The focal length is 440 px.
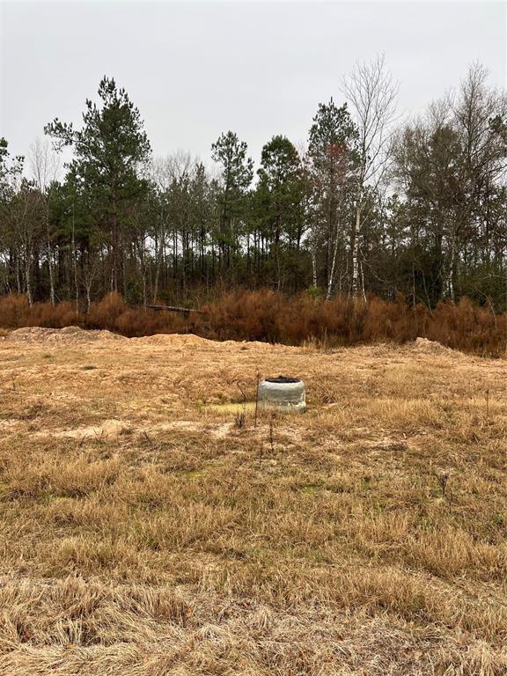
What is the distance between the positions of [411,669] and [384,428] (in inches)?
156

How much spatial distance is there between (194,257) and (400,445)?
37.7 meters

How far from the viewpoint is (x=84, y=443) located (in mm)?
5125

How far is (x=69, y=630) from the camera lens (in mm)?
2082

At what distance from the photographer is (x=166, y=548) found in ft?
9.36

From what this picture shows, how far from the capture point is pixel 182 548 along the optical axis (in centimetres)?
286

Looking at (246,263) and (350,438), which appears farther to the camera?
(246,263)

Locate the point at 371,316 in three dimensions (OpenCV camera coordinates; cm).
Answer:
(398, -73, 1502)

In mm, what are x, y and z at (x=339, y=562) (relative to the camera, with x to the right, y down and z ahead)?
(521, 1360, 2691)

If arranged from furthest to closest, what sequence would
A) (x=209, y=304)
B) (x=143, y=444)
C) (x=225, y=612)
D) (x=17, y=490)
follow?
(x=209, y=304)
(x=143, y=444)
(x=17, y=490)
(x=225, y=612)

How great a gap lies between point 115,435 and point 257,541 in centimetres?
297

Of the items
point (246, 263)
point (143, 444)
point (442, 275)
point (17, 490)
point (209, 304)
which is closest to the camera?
point (17, 490)

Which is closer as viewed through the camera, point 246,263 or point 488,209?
point 488,209

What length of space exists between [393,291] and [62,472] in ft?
79.9

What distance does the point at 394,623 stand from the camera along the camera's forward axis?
214 cm

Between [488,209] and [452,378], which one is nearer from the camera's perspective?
[452,378]

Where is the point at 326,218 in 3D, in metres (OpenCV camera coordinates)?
(4.58, -7.43, 27.61)

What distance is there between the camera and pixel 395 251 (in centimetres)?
2564

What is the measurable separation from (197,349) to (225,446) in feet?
27.2

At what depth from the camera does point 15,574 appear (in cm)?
255

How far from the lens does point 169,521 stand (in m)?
3.16

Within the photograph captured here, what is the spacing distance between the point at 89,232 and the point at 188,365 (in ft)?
85.5

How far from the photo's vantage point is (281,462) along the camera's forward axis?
4523 mm
